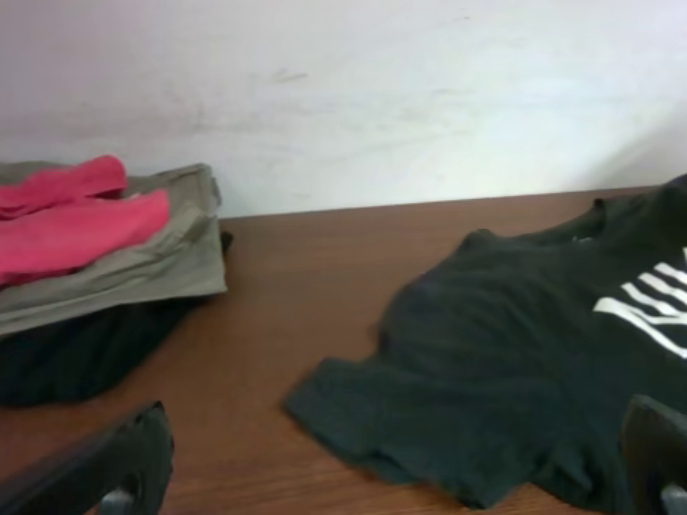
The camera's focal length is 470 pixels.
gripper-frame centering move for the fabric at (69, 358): left: 9.6 inches, down: 5.7 inches
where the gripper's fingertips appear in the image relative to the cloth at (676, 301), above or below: below
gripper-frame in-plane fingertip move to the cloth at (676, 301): right: 10.0 inches, down: 5.9 inches
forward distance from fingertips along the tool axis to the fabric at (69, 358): 7.9 inches
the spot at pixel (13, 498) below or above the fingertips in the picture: below
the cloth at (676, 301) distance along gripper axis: 11.5 inches
